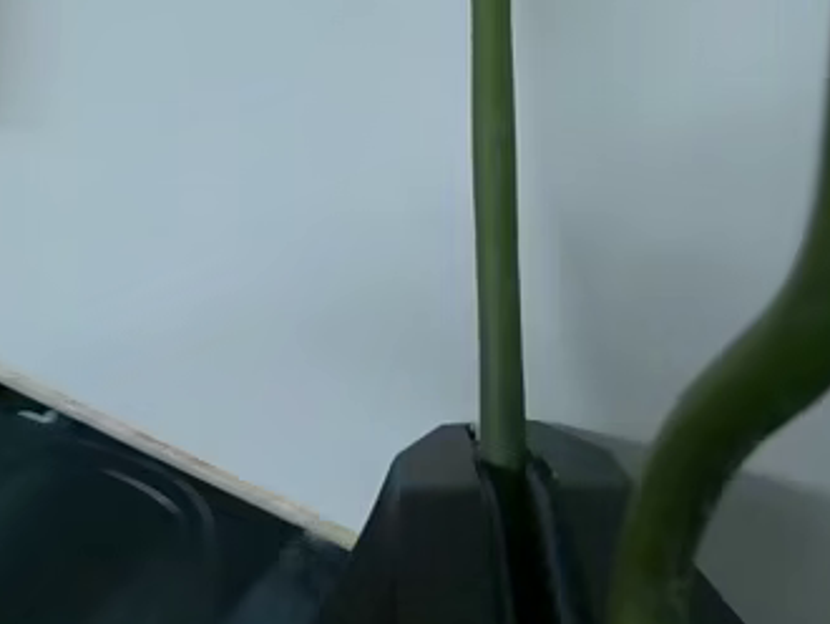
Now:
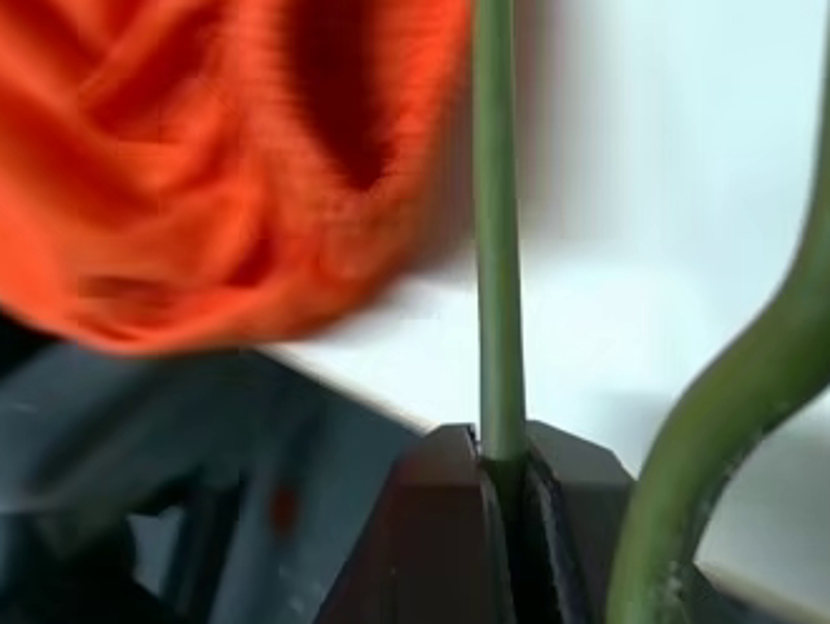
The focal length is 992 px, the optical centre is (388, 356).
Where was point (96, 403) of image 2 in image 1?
out of view
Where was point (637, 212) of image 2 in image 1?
[30, 71]
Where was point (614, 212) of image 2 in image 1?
[9, 70]
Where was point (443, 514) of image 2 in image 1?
on the gripper
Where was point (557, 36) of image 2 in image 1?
out of view
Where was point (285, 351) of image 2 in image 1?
out of view
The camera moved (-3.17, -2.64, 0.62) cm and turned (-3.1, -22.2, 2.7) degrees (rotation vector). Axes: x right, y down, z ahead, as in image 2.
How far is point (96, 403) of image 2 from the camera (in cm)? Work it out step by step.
Same point in image 1: out of view, so can't triangulate
Depth ~ 41.7 cm
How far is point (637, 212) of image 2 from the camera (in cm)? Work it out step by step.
Same point in image 1: (30, 71)
Lens distortion: small
Corrected for the turn = (30, 71) rotated by (3.1, 22.2, -2.7) degrees = (413, 39)
Parallax in x = 413 - 637 = -224 px
Pixels from centre = 413 - 388 = 25 px
Depth = (focal length * move right - pixels from centre * move ahead) / parallax = (992 * (-3.17) - 25 * 0.62) / (-224) = (-3144.64 - 15.5) / (-224) = -3160.14 / (-224) = 14.1 cm
